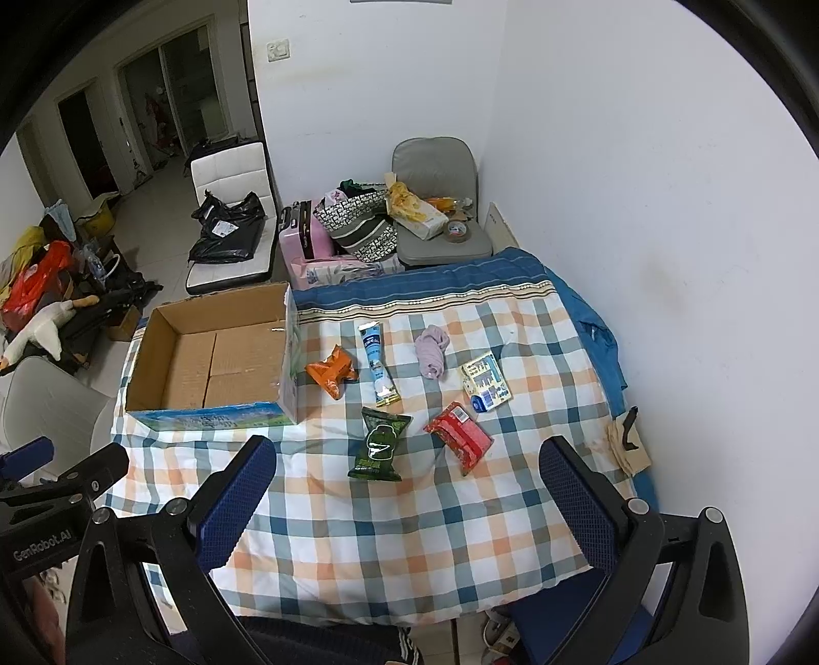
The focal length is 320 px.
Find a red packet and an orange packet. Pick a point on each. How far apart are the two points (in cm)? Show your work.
Red packet: pixel (459, 435), depth: about 50.0 cm
Orange packet: pixel (332, 378), depth: about 53.9 cm
Offset across the image: about 23.4 cm
Depth offset = 53.9 - 50.0 = 3.9 cm
Straight-line distance = sqrt(offset across the image^2 + depth offset^2) = sqrt(23.4^2 + 3.9^2) = 23.7 cm
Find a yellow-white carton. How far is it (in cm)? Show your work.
Location: (486, 382)
Edge pixels: (473, 360), (496, 407)
Span in the image = sqrt((496 - 473)^2 + (407 - 360)^2) = 52 px
Actual span: about 9.2 cm
Depth = focal length * actual span / span in the image = 320 * 9.2 / 52 = 56.6 cm
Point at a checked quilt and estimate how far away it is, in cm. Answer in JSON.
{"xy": [420, 517], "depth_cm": 44.4}
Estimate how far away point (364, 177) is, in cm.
132.4
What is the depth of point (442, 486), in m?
0.476
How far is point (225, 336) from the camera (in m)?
0.613
